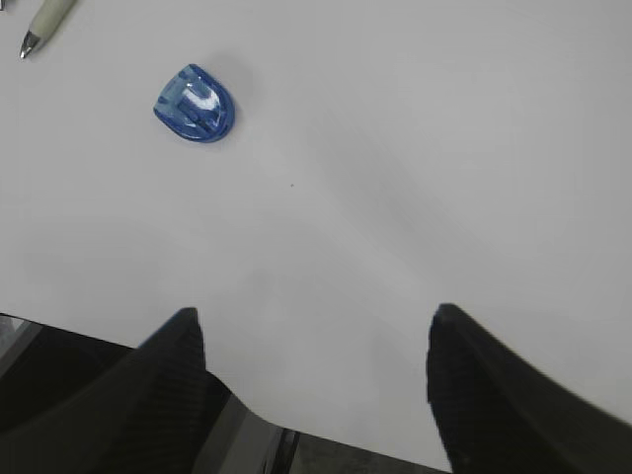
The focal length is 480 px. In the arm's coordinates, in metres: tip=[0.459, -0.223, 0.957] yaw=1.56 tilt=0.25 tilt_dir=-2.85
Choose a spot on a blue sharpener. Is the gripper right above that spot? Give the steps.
Blue sharpener: at (195, 104)
Spot straight below the gripper: (329, 208)
Error right in the picture ≈ -0.075 m
Error up in the picture ≈ 0.059 m
Picture right, in the arm's axes = (cos(yaw), sin(yaw)) = (cos(1.56), sin(1.56)) = (0.011, 1.000)
Picture up, in the arm's axes = (-sin(yaw), cos(yaw)) = (-1.000, 0.011)
Move = error right × picture right + error up × picture up = -0.075 × (0.011, 1.000) + 0.059 × (-1.000, 0.011) = (-0.060, -0.074) m
Target = tip + move = (0.459, -0.223) + (-0.060, -0.074) = (0.399, -0.297) m
Distance to move = √((-0.060)² + (-0.074)²) = 0.095 m
Lined up (within 0.02 m)? 0.095 ≥ 0.02, so no
